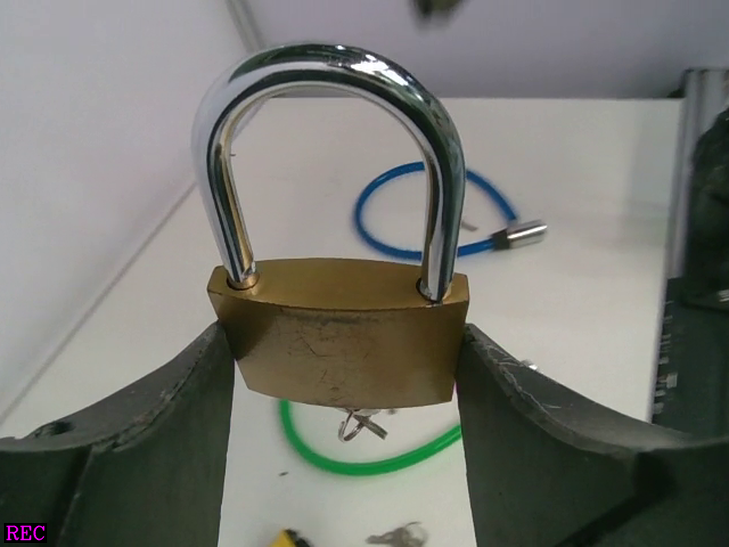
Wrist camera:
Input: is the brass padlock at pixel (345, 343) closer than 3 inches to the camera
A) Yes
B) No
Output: B
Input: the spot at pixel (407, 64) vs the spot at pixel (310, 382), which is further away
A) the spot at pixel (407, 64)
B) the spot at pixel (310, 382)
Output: A
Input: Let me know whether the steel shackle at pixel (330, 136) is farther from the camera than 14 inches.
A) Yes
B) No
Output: A
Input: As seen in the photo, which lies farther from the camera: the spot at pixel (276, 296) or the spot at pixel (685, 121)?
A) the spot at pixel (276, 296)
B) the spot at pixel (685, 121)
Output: B
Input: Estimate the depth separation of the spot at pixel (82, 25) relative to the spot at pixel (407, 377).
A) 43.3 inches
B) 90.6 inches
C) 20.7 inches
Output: C
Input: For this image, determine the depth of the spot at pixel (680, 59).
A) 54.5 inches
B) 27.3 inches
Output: B
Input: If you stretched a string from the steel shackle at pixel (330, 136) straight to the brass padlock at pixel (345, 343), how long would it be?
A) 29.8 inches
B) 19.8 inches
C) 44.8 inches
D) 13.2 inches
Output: A
